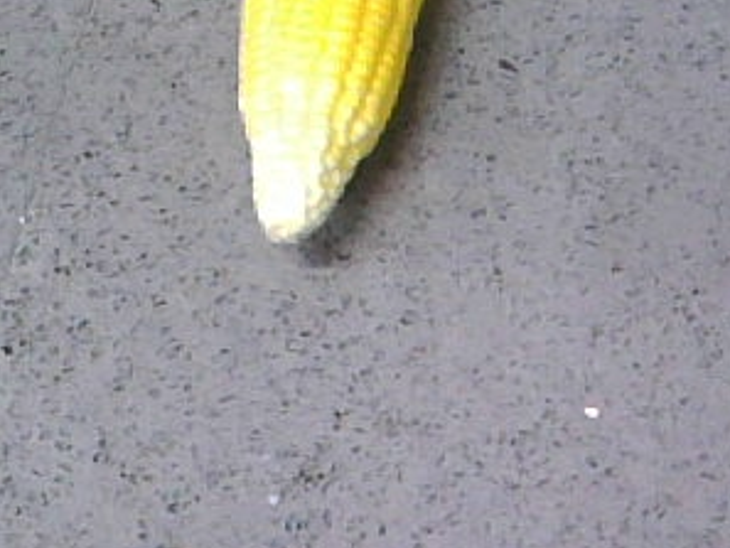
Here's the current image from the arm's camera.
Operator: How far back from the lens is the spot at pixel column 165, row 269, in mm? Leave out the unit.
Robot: 317
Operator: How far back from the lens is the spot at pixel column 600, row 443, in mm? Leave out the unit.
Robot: 279
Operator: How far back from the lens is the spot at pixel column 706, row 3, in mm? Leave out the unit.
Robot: 352
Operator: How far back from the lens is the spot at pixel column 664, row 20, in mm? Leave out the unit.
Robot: 350
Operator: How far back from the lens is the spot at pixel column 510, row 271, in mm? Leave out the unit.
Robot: 307
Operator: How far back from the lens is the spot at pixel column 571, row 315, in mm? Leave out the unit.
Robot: 298
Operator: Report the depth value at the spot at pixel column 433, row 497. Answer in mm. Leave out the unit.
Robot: 276
